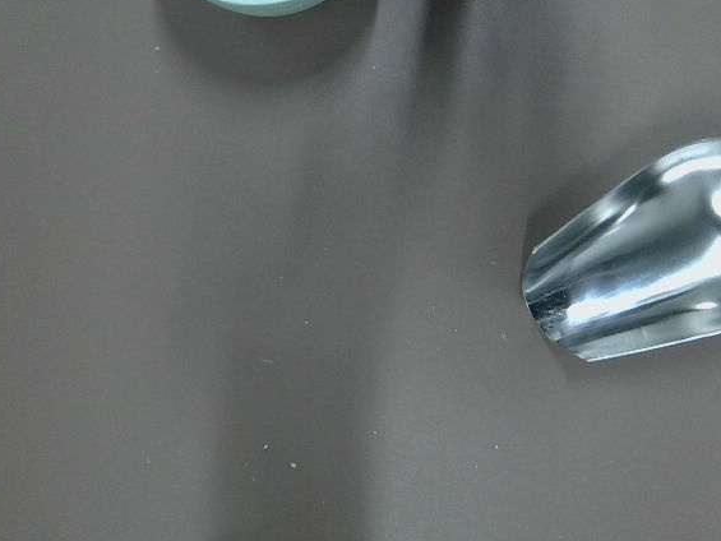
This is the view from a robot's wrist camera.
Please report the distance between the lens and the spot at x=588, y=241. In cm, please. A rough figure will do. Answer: 31 cm
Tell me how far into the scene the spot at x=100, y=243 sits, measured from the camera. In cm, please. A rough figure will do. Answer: 36 cm
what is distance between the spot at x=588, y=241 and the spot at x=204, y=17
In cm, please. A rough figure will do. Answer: 26 cm
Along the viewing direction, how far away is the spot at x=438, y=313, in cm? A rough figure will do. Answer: 34 cm
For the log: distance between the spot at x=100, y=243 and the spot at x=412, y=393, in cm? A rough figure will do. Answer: 21 cm
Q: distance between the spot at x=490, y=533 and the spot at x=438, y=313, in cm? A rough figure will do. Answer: 13 cm
